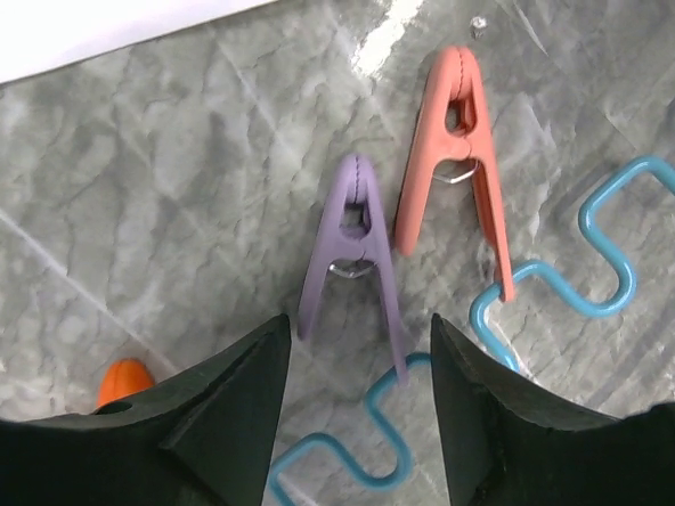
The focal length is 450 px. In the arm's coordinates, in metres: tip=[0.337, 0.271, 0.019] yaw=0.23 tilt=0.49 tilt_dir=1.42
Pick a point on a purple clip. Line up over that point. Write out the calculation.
Purple clip: at (340, 242)
Spot straight below the gripper: (354, 316)
Error right in the image ~ -0.006 m
Error up in the image ~ 0.033 m
Image right, in the arm's axes = (cos(yaw), sin(yaw)) = (cos(0.23), sin(0.23)) = (0.974, 0.228)
Image up, in the arm's axes = (-sin(yaw), cos(yaw)) = (-0.228, 0.974)
Move = error right * image right + error up * image up = -0.006 * (0.974, 0.228) + 0.033 * (-0.228, 0.974) = (-0.013, 0.031) m
Goal = tip + move = (0.337, 0.271) + (-0.013, 0.031) = (0.324, 0.302) m
Length of the move = sqrt((-0.013)**2 + 0.031**2) = 0.034 m
Lined up before moving (within 0.02 m)? 0.034 >= 0.02, so no
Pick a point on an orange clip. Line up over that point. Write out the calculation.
Orange clip: at (454, 84)
Spot straight below the gripper: (354, 316)
Error right in the image ~ 0.026 m
Error up in the image ~ 0.075 m
Image right, in the arm's axes = (cos(yaw), sin(yaw)) = (cos(0.23), sin(0.23)) = (0.974, 0.228)
Image up, in the arm's axes = (-sin(yaw), cos(yaw)) = (-0.228, 0.974)
Move = error right * image right + error up * image up = 0.026 * (0.974, 0.228) + 0.075 * (-0.228, 0.974) = (0.008, 0.079) m
Goal = tip + move = (0.337, 0.271) + (0.008, 0.079) = (0.345, 0.350) m
Length of the move = sqrt(0.008**2 + 0.079**2) = 0.079 m
Lined up before moving (within 0.02 m)? 0.079 >= 0.02, so no
